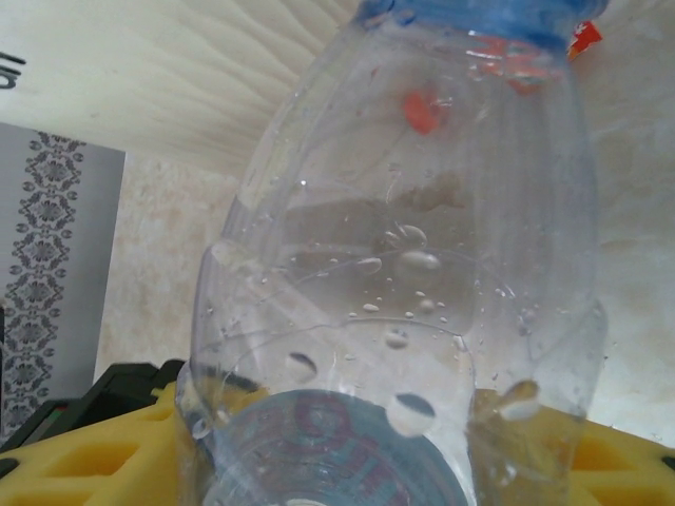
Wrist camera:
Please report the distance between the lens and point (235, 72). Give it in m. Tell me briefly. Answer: Relative to the camera, point (235, 72) sits at a depth of 0.206 meters.
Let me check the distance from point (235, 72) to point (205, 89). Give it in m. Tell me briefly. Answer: The real-world distance between point (235, 72) and point (205, 89) is approximately 0.018 meters.
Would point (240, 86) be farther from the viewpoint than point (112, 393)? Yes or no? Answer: yes
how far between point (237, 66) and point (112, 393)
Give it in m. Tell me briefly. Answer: Point (237, 66) and point (112, 393) sit about 0.158 meters from each other.
